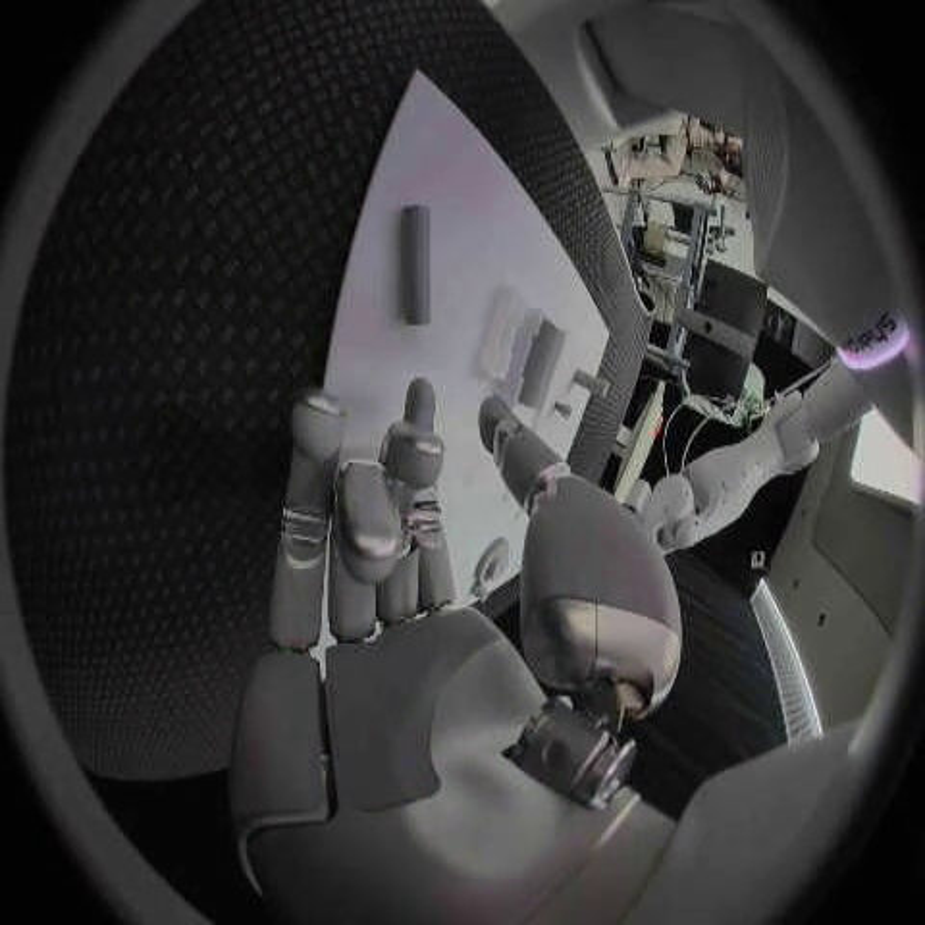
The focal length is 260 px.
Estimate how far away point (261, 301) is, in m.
0.092
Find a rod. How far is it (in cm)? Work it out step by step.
Location: (415, 264)
Edge pixels: (414, 205), (414, 324)
Size in pixels = 324 - 205 = 119 px
Actual size ≈ 5.1 cm
Distance = focal length * actual size / size in pixels = 260 * 5.1 / 119 = 11.1 cm
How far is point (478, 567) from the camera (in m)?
0.327
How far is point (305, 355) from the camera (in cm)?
11.7
